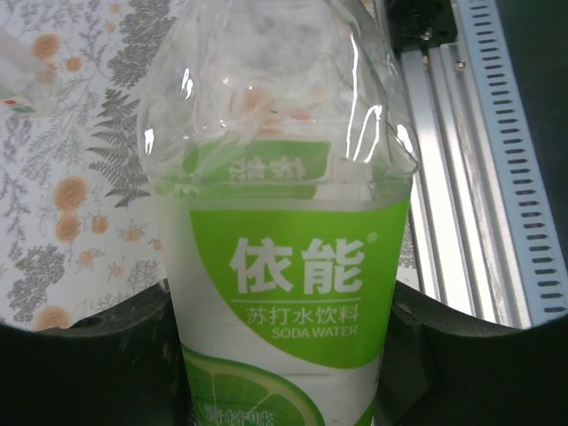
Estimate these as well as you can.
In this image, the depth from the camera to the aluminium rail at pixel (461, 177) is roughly 350 mm.
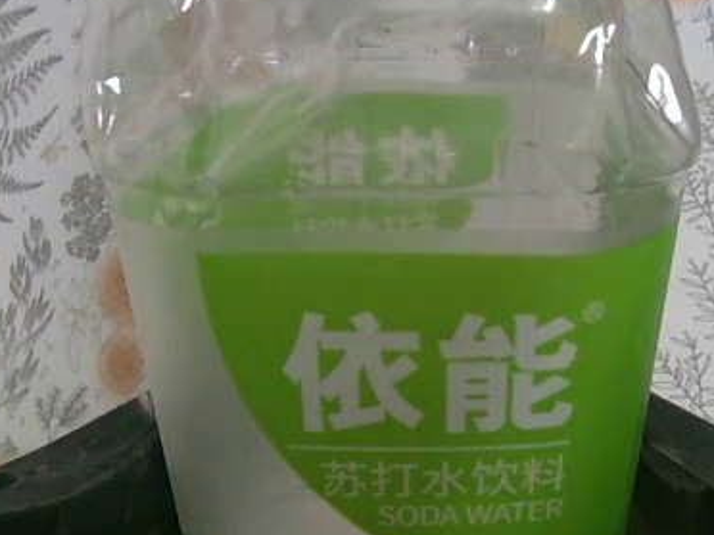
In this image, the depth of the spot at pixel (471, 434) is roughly 70 mm.
